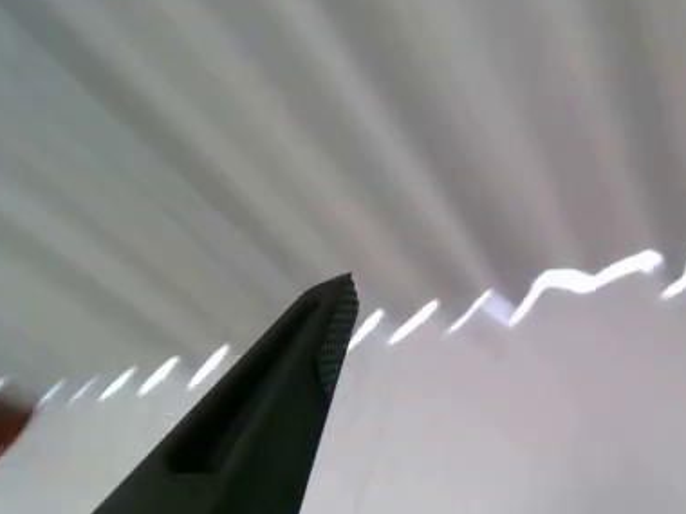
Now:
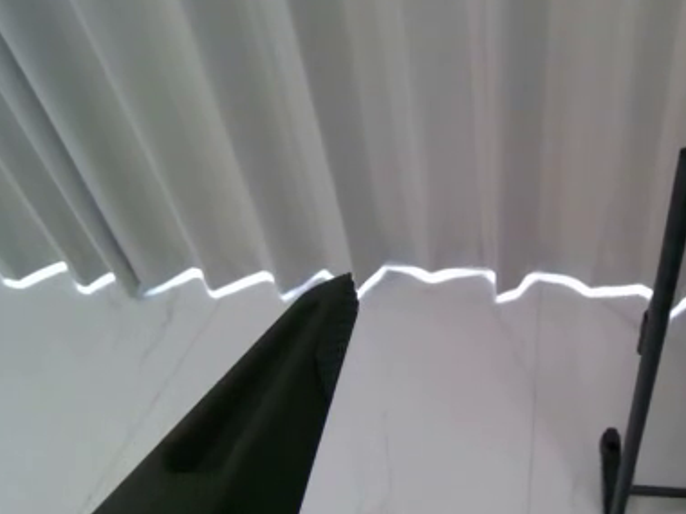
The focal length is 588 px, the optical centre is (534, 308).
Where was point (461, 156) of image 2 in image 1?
[580, 148]
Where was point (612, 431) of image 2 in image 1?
out of view
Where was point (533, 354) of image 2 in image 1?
out of view
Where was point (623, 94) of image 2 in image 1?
out of view
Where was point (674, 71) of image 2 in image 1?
out of view
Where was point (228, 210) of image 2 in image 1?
[374, 265]
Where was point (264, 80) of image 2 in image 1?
[360, 139]
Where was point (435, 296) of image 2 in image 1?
[596, 295]
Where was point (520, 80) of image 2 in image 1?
[622, 44]
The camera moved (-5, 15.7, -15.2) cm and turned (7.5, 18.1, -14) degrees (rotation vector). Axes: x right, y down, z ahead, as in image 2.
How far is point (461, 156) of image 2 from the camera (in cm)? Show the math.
Match in image 1: (580, 148)
Lens distortion: small
With the camera's turn undone = (580, 148) rotated by (-7.5, -18.1, 14) degrees = (423, 219)
Shift in y = 219 − 156 = 63 px
Pixels from centre = 219 − 308 = -89 px
Depth = (focal length × move down − pixels from centre × move ahead) ÷ shift = (588 × 15.7 − (-89) × (-15.2)) ÷ 63 = (9231.6 − 1352.8) ÷ 63 = 7878.8 ÷ 63 = 125.1 cm
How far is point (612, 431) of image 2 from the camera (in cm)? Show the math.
Match in image 1: out of view, so can't triangulate
Estimated depth ≈ 116.5 cm
